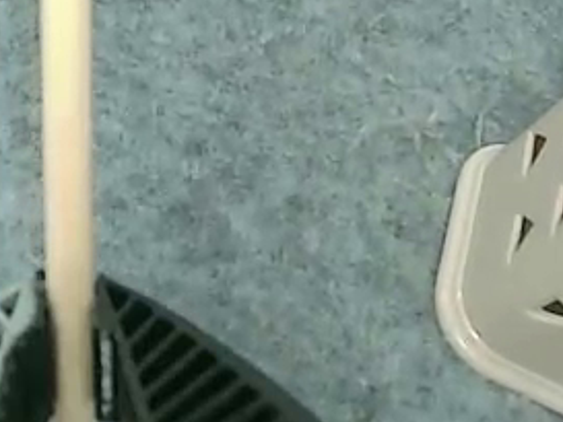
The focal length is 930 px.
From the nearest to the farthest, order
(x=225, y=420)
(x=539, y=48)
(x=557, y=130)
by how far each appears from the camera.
1. (x=225, y=420)
2. (x=557, y=130)
3. (x=539, y=48)

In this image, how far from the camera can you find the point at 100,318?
0.12 m

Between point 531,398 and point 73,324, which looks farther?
point 531,398

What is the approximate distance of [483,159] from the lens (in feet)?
0.88

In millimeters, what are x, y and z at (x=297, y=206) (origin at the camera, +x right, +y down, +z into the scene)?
(4, -1, 245)

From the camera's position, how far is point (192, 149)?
23.9cm

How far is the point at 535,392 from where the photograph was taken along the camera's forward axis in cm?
24.3

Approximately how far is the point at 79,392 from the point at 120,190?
0.10 meters

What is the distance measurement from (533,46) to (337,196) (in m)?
0.10

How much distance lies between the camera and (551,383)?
243mm

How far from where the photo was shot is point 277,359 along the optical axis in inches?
8.83

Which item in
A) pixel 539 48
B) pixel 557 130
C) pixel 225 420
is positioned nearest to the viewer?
pixel 225 420

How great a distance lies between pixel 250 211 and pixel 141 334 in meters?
0.12

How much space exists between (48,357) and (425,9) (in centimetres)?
20.3

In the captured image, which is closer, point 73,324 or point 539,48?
point 73,324

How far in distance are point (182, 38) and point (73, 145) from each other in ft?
0.46

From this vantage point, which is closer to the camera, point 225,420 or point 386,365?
point 225,420

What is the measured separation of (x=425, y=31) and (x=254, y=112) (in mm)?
69

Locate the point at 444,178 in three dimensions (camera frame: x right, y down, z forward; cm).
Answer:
(4.5, -0.9, 26.7)

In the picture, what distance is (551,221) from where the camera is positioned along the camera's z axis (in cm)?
21.5

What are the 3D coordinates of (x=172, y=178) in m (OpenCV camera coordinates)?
(-0.027, -0.008, 0.233)

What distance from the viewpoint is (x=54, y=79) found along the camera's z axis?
4.61 inches

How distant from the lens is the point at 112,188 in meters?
0.23
